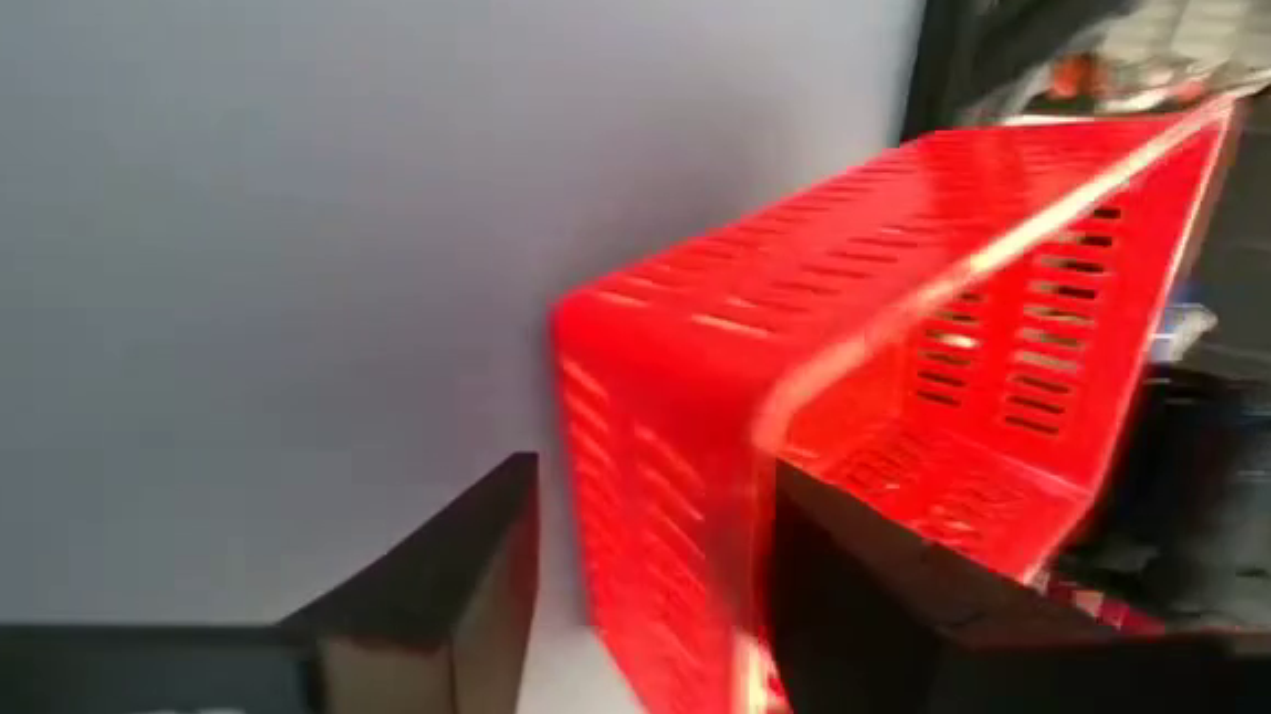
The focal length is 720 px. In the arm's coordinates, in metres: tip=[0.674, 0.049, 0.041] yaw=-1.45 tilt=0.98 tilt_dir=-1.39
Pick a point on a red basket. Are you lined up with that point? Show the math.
Red basket: pixel (909, 303)
Going straight down, the gripper lands at: (637, 475)
Offset right in the image ~ 0.013 m
Offset up in the image ~ 0.029 m
Image right, in the arm's axes = (cos(yaw), sin(yaw)) = (cos(-1.45), sin(-1.45)) = (0.121, -0.993)
Image up, in the arm's axes = (-sin(yaw), cos(yaw)) = (0.993, 0.121)
Move = offset right * image right + offset up * image up = 0.013 * (0.121, -0.993) + 0.029 * (0.993, 0.121) = (0.030, -0.009) m
Goal = tip + move = (0.674, 0.049) + (0.030, -0.009) = (0.704, 0.040) m
Length of the move = sqrt(0.030**2 + (-0.009)**2) = 0.031 m
Lined up (within 0.02 m)? 0.031 >= 0.02, so no
